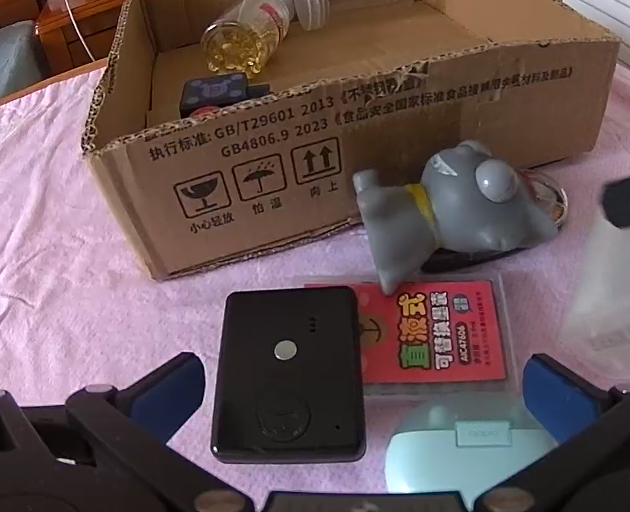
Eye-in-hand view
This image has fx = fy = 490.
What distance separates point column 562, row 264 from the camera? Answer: Around 20.5 centimetres.
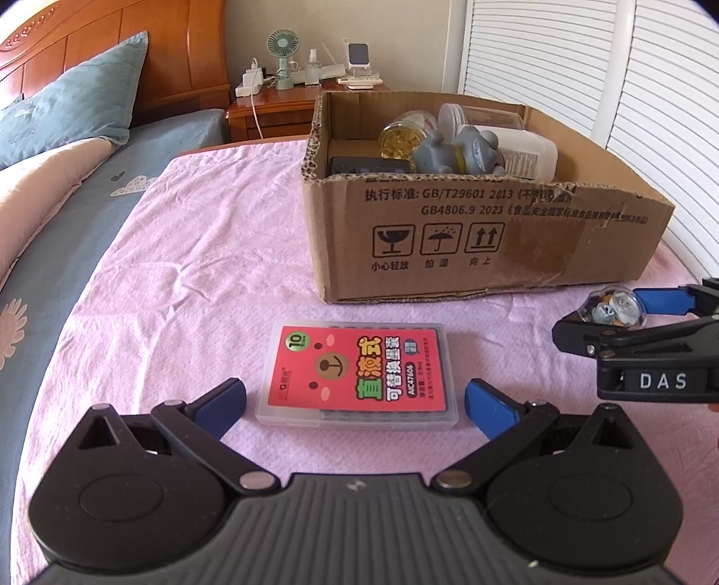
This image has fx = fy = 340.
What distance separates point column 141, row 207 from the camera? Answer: Around 27.4 centimetres.
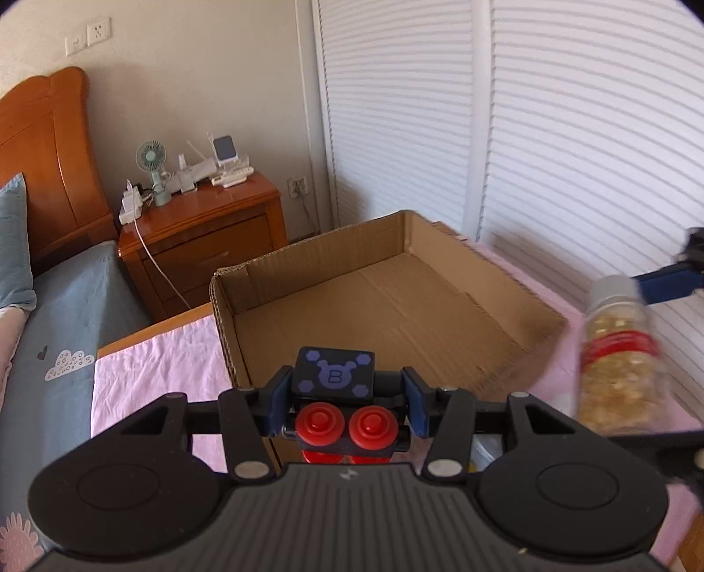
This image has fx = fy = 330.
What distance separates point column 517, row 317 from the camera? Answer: Around 27.6 centimetres.
